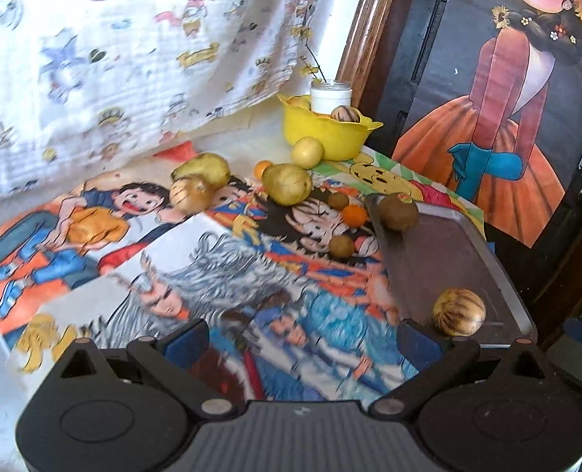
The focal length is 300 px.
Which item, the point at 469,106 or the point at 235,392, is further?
the point at 469,106

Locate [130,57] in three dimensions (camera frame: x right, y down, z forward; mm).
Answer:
(-171, -190, 233)

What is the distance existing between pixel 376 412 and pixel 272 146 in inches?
22.36

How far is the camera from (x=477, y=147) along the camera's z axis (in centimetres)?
73.7

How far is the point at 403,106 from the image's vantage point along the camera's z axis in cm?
79.3

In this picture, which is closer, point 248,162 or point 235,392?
point 235,392

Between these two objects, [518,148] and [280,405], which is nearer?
[280,405]

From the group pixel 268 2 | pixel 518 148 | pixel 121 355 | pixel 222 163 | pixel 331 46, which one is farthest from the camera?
pixel 518 148

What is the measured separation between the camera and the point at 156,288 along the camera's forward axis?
224mm

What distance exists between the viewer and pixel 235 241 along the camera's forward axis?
0.979ft

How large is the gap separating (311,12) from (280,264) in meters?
0.579

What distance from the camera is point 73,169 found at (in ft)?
0.812

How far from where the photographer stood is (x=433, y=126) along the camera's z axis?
2.550 feet

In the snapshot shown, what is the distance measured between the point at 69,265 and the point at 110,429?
9.24 inches

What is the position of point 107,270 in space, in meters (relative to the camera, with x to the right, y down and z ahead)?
(-0.164, 0.028, 0.224)

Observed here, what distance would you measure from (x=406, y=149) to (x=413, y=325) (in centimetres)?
85.7

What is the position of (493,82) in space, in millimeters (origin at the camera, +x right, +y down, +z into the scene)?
(586, -463, 623)

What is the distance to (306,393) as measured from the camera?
0.603ft

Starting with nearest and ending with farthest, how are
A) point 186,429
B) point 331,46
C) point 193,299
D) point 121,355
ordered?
point 186,429 → point 121,355 → point 193,299 → point 331,46

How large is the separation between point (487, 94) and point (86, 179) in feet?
3.173

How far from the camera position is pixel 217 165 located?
347 mm

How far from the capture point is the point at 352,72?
2.029 ft

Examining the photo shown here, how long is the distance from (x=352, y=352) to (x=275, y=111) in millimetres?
550
